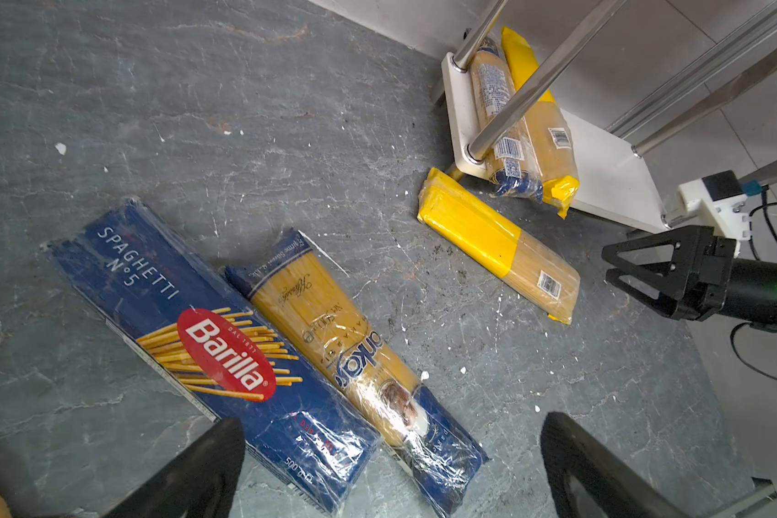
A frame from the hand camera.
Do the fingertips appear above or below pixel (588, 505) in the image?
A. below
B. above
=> B. above
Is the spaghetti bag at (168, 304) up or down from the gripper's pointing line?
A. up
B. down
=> B. down
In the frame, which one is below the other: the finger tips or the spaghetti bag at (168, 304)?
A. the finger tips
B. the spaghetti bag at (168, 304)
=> A. the finger tips
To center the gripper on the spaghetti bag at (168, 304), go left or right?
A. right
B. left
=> B. left
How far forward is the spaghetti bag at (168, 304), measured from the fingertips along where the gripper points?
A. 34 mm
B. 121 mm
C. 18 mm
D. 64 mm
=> B. 121 mm
